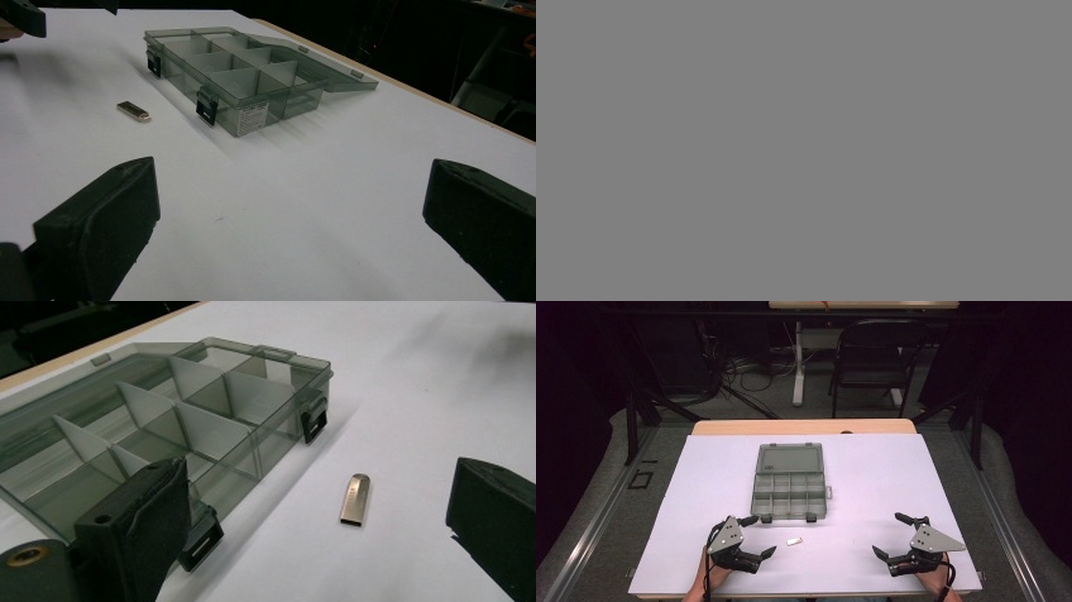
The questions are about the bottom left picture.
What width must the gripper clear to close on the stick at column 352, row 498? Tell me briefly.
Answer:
About 1.3 cm, judging by the image.
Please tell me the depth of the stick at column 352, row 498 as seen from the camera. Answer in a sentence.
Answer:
I'd estimate 18.6 cm.
